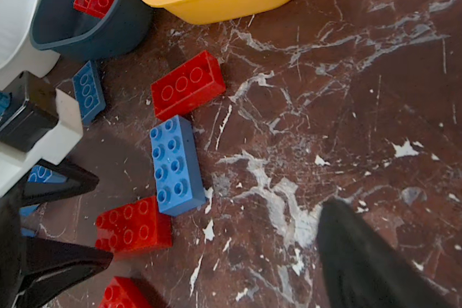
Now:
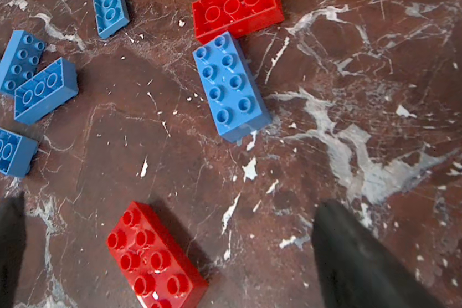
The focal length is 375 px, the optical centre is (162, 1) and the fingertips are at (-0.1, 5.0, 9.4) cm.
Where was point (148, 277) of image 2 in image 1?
out of view
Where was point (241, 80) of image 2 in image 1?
[179, 162]
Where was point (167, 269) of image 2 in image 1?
out of view
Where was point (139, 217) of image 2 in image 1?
[118, 291]
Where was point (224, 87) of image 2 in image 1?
[166, 168]
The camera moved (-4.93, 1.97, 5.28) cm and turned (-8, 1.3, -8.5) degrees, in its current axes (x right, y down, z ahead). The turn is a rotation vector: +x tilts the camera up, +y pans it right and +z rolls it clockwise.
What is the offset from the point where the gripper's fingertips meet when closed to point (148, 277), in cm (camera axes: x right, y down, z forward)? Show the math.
In image 1: out of view, so can't triangulate
Depth by eye ~ 22.5 cm
Right of the camera ~ -0.8 cm
Down from the camera ~ 15.5 cm
Offset = (right, down, depth) - fingertips = (-0.8, 15.5, 22.5) - (-0.1, 5.0, 9.4) = (-0.7, 10.5, 13.1) cm
Between the fingers? no
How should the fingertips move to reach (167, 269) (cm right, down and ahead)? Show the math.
In image 1: out of view, so can't triangulate
Depth by eye ~ 22.2 cm
Right of the camera ~ 0.3 cm
Down from the camera ~ 14.9 cm
Offset = (right, down, depth) - fingertips = (0.3, 14.9, 22.2) - (-0.1, 5.0, 9.4) = (0.4, 9.9, 12.8) cm
Between the fingers? no
